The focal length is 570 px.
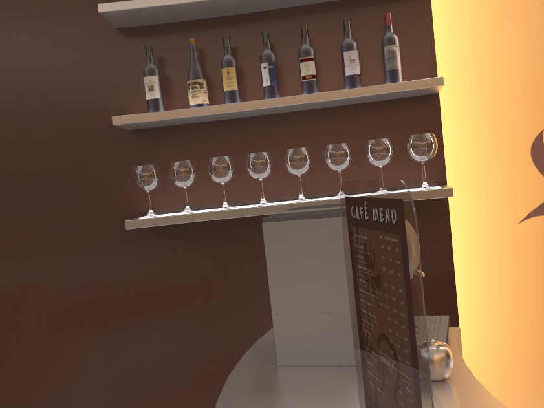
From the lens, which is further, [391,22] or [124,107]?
[124,107]

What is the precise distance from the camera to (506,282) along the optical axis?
3109 millimetres

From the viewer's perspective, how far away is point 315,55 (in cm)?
236

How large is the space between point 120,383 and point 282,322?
160cm

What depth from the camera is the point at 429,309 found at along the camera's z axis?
248cm

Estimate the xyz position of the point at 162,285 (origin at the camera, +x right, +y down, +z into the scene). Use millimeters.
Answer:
(-495, 369, 2594)

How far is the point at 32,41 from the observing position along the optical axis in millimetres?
2516

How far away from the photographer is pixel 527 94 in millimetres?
2988

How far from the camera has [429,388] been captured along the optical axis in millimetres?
657

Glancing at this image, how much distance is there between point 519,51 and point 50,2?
230 cm

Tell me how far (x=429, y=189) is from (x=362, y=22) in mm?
772

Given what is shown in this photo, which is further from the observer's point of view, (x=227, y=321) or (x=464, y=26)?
(x=464, y=26)

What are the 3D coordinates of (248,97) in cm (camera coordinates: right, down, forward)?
(-10, -47, 253)

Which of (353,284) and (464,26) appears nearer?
(353,284)

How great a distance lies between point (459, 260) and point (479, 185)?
0.43 meters

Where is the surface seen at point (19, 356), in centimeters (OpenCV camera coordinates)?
(-113, 68, 256)

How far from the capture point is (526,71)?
2981mm

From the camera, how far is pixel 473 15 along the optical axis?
3.06 metres

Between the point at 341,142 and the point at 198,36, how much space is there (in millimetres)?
779

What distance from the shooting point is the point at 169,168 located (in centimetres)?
242

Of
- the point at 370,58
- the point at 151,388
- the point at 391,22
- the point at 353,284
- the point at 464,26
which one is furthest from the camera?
the point at 464,26

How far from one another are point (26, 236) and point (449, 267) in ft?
6.10

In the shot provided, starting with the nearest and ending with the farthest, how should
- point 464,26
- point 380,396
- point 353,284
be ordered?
point 380,396 → point 353,284 → point 464,26
